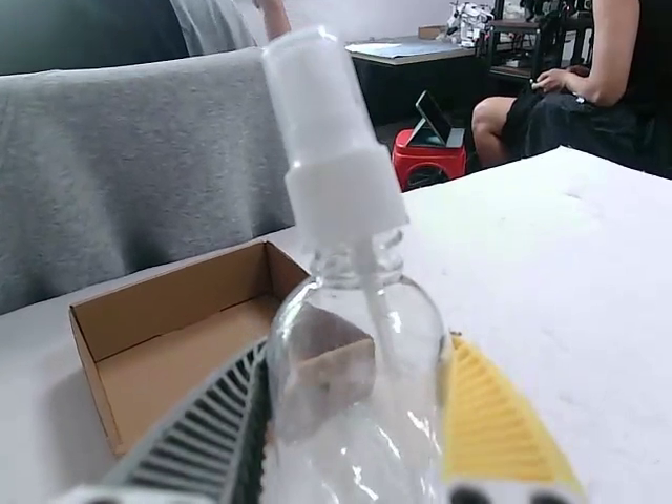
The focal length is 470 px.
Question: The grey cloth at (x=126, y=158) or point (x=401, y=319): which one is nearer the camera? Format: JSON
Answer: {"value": "point (x=401, y=319)"}

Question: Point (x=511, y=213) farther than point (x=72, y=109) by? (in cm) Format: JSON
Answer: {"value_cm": 13.3}

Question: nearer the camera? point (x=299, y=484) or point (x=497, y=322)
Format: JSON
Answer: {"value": "point (x=299, y=484)"}

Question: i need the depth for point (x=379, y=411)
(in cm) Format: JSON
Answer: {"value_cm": 10.3}

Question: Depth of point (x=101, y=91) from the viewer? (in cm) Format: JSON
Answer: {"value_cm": 40.5}

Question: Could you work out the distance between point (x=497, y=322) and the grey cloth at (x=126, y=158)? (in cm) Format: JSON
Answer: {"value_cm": 35.6}

